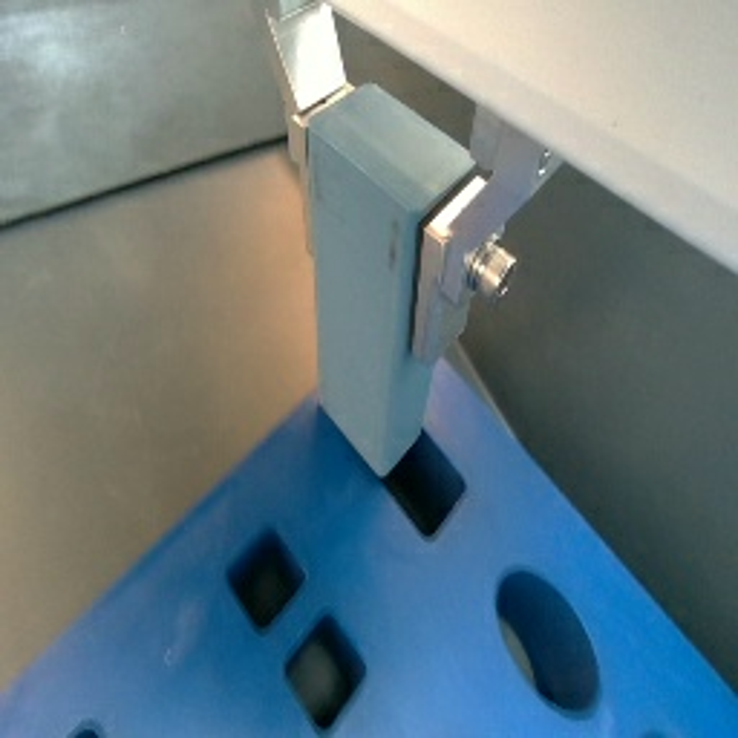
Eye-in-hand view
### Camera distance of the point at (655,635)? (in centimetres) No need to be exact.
It's 18 centimetres away.

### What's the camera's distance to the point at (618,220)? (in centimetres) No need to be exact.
Looks like 21 centimetres.

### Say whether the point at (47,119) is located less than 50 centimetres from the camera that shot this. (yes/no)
yes

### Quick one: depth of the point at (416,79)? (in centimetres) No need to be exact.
The camera is 29 centimetres from the point at (416,79).

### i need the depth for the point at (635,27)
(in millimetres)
Depth: 66 millimetres.

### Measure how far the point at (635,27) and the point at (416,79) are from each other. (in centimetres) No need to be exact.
roughly 24 centimetres

